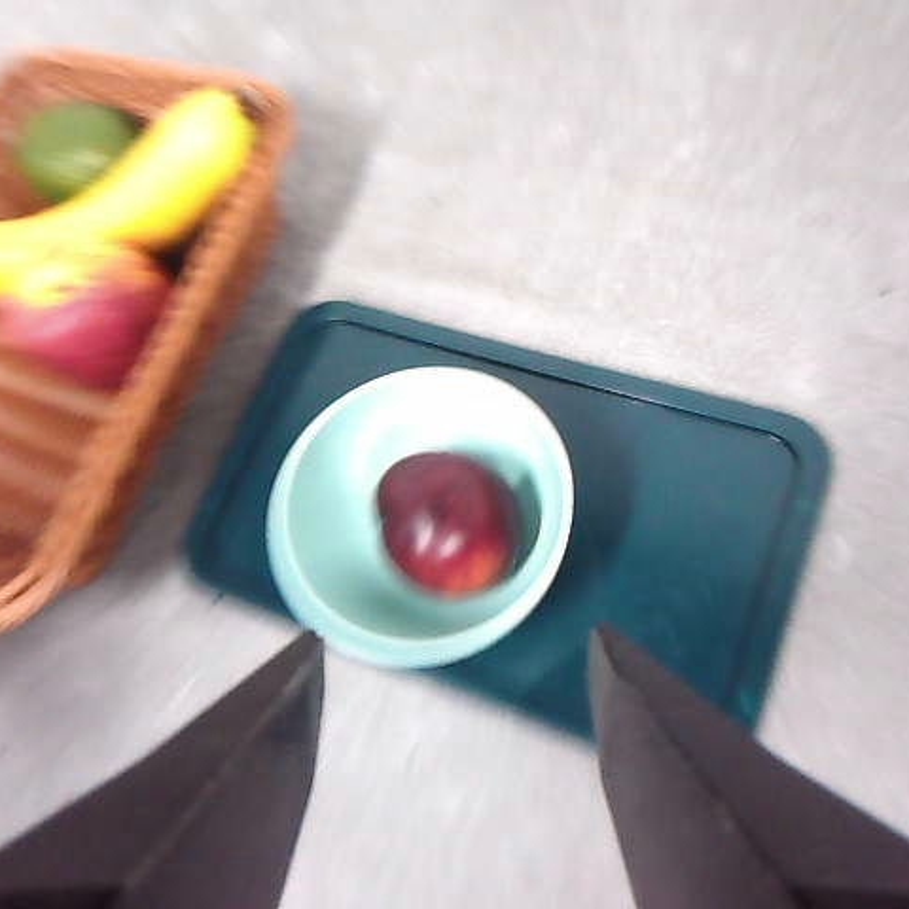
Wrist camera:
In the wrist camera image, the vertical offset of the green fruit from the gripper's pointing line is 61 millimeters up.
Measured sideways from the fingers, the position of the tray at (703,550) is 105 millimeters right.
With respect to the gripper tips, the lateral displacement of the plum is 2 millimeters left.
Along the tool axis, the tray sits beyond the tool tip by 216 millimeters.
The bowl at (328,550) sits 246 millimeters from the gripper's fingertips.
With respect to the fingers, the green fruit is located on the left.
